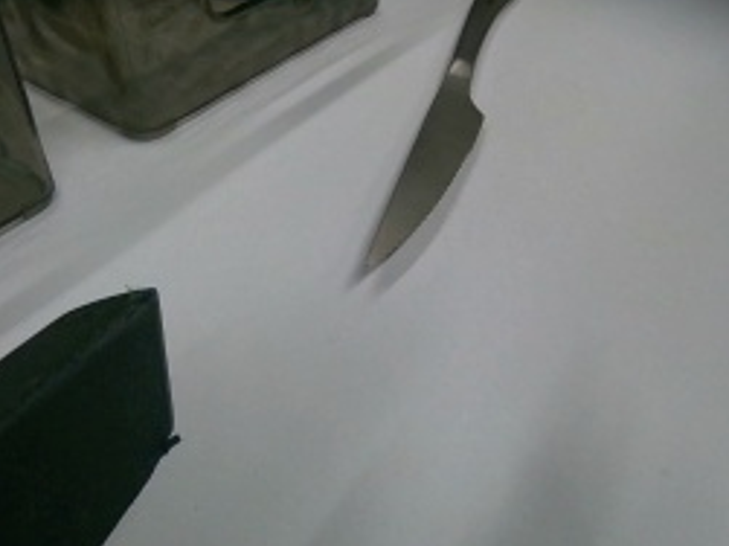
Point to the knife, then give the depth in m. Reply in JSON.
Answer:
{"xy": [434, 158], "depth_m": 0.220}

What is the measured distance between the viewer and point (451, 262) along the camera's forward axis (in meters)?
0.19

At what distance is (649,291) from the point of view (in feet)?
0.63

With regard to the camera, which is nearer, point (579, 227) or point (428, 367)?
point (428, 367)

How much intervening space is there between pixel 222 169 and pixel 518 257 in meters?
0.10

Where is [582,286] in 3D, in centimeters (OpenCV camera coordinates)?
(6.8, 0.4, 19.1)

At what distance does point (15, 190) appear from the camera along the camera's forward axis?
18.7cm

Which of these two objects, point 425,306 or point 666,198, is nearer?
point 425,306

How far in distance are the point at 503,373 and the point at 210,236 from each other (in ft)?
0.32

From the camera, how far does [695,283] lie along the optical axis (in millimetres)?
195

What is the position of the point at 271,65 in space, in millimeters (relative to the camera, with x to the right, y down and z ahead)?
(-37, -83, 255)

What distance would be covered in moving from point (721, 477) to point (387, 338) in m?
0.09

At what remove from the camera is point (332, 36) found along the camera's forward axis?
28.7cm

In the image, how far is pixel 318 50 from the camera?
277mm

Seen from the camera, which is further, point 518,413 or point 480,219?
point 480,219

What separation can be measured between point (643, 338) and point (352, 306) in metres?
0.09

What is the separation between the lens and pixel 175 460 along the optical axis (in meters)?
0.14

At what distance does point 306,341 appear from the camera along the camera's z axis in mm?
171
